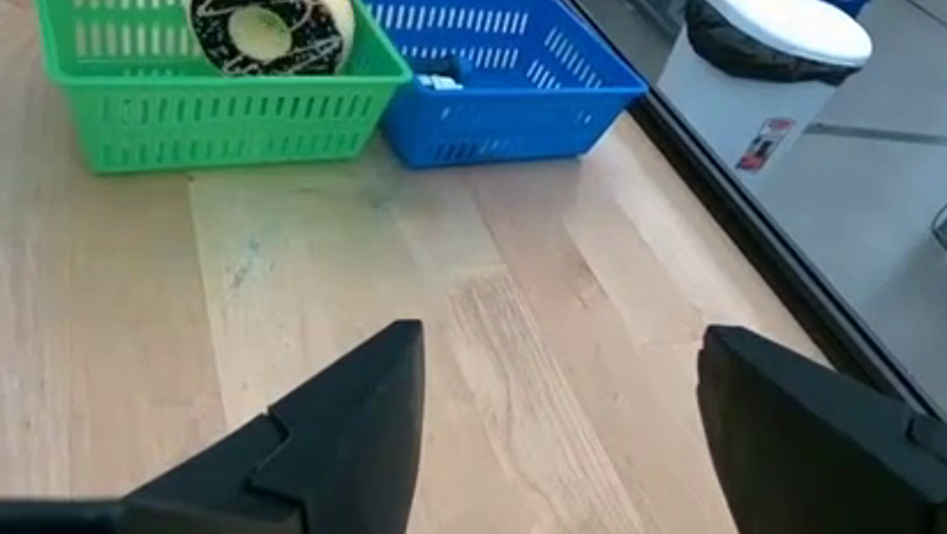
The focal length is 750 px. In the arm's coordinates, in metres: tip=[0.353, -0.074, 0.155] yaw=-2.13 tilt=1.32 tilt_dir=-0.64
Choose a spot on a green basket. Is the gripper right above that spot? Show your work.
Green basket: at (167, 114)
Spot straight below the gripper: below the image
Gap right in the image ≈ -0.120 m
Gap up in the image ≈ 0.201 m
Image right, in the arm's axes = (cos(yaw), sin(yaw)) = (cos(-2.13), sin(-2.13)) = (-0.531, -0.848)
Image up, in the arm's axes = (-sin(yaw), cos(yaw)) = (0.848, -0.531)
Move = gap right × image right + gap up × image up = -0.120 × (-0.531, -0.848) + 0.201 × (0.848, -0.531) = (0.234, -0.005) m
New position = tip + move = (0.353, -0.074) + (0.234, -0.005) = (0.587, -0.079) m
Length of the move = √(0.234² + (-0.005)²) = 0.234 m
Lined up (within 0.02 m)? 0.234 ≥ 0.02, so no
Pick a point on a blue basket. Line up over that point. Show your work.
Blue basket: at (562, 65)
Spot straight below the gripper: below the image
Gap right in the image ≈ 0.070 m
Gap up in the image ≈ 0.373 m
Image right, in the arm's axes = (cos(yaw), sin(yaw)) = (cos(-2.13), sin(-2.13)) = (-0.531, -0.848)
Image up, in the arm's axes = (-sin(yaw), cos(yaw)) = (0.848, -0.531)
Move = gap right × image right + gap up × image up = 0.070 × (-0.531, -0.848) + 0.373 × (0.848, -0.531) = (0.279, -0.257) m
New position = tip + move = (0.353, -0.074) + (0.279, -0.257) = (0.632, -0.331) m
Length of the move = √(0.279² + (-0.257)²) = 0.379 m
Already lined up (within 0.02 m)? 0.379 ≥ 0.02, so no
